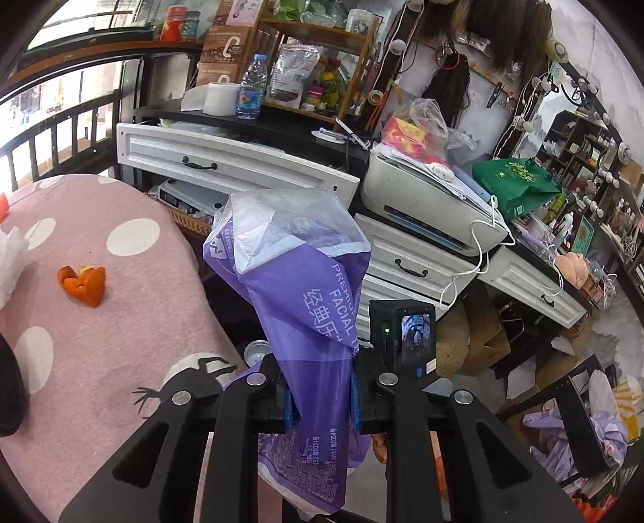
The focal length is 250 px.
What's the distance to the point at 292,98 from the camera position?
24 inches

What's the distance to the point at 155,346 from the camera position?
6 inches

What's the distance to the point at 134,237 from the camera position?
9 inches

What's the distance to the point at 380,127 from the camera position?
29 inches

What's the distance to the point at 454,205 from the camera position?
20 inches

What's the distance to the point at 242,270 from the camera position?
3 inches

